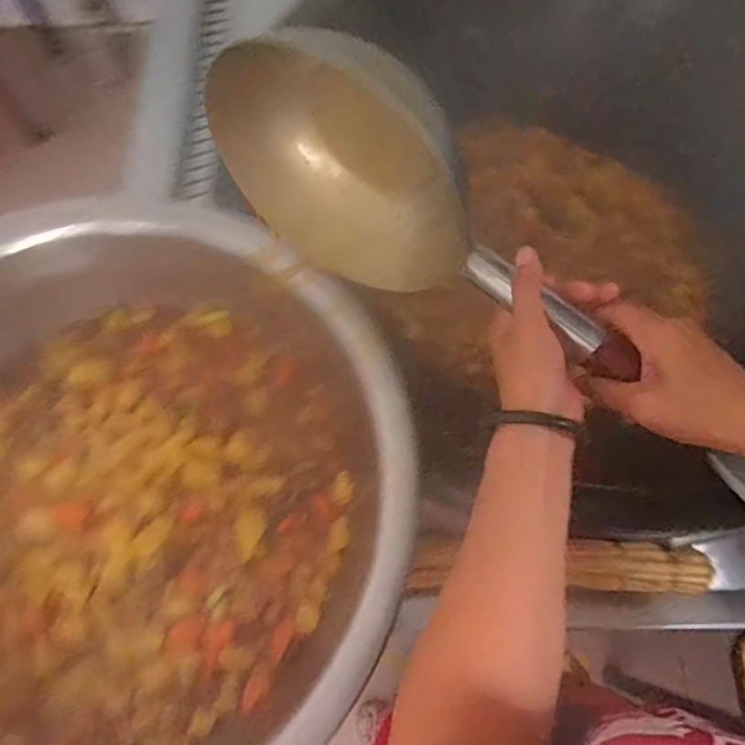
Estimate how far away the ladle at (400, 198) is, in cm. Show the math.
Edges: (320, 27), (600, 377)
Actual size ≈ 35.7 cm
Size in the image = √((600 − 320)² + (377 − 27)²) = 448 px
Focal length ≈ 570 px
Distance from the camera = focal length × actual size ÷ size in the image = 570 × 35.7 ÷ 448 = 45.4 cm
